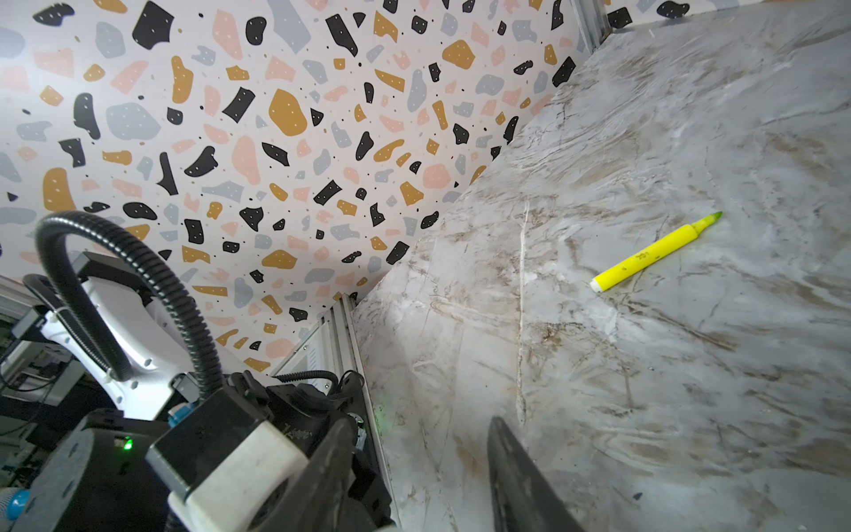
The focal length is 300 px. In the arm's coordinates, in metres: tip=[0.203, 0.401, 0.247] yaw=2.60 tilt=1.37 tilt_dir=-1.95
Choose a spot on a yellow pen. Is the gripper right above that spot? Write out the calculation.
Yellow pen: at (654, 253)
Where the gripper would land: below the picture
Gap right in the picture ~ 0.132 m
Gap up in the picture ~ 0.183 m
Picture right, in the arm's axes = (cos(yaw), sin(yaw)) = (cos(2.60), sin(2.60)) = (-0.857, 0.516)
Picture up, in the arm's axes = (-sin(yaw), cos(yaw)) = (-0.516, -0.857)
Move = gap right * picture right + gap up * picture up = 0.132 * (-0.857, 0.516) + 0.183 * (-0.516, -0.857) = (-0.208, -0.089) m
Target = tip + move = (0.203, 0.401) + (-0.208, -0.089) = (-0.005, 0.312) m
Distance to move = sqrt((-0.208)**2 + (-0.089)**2) = 0.226 m
Lined up (within 0.02 m)? 0.226 >= 0.02, so no
